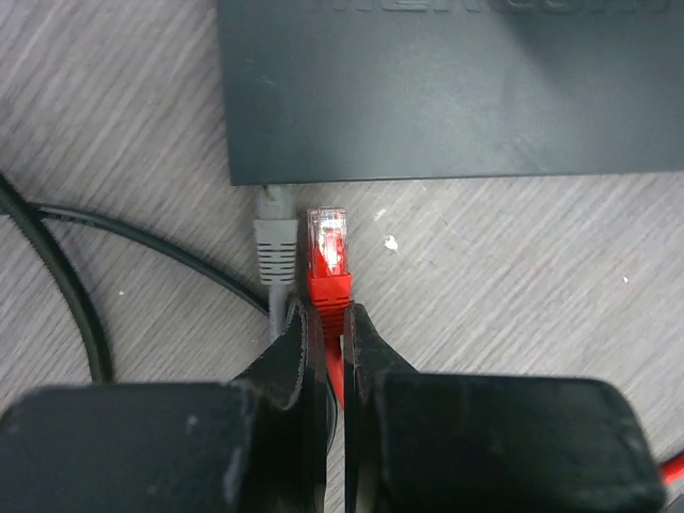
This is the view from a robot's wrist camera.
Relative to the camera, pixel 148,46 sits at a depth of 12.7 cm.
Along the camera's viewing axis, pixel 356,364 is 8.6 cm out.
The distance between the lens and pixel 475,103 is 11.7 cm.
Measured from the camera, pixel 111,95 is 12.9 cm away.
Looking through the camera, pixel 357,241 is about 14.9 cm away.
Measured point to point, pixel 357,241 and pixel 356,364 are 6.9 cm apart.
